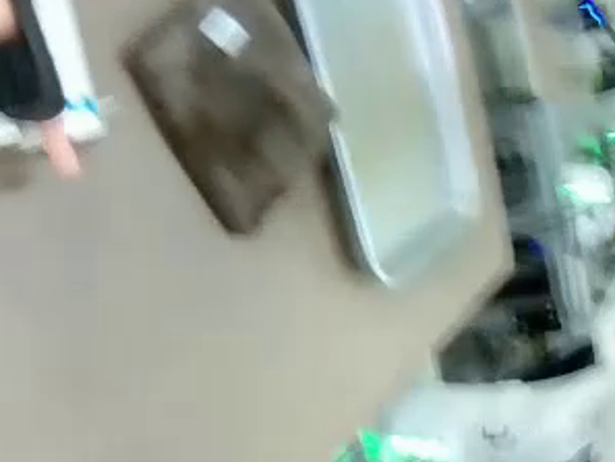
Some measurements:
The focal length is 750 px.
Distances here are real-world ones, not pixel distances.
Input: How far is the point at [402, 65] from the point at [392, 123]?
Output: It's about 81 mm.
Input: Camera distance of the point at [359, 25]?
Output: About 754 mm.
Input: I want to know how far the point at [435, 342] is from the camera.
Output: It's about 828 mm away.
Input: closest to cam between the point at [574, 282] and the point at [38, 363]?
Output: The point at [38, 363] is nearer.
Input: What's the z-distance of the point at [560, 160] from the camera?
Output: It's roughly 1921 mm from the lens.
Input: Can you tell how far the point at [392, 123] is from the camera?
Output: The camera is 788 mm from the point at [392, 123].
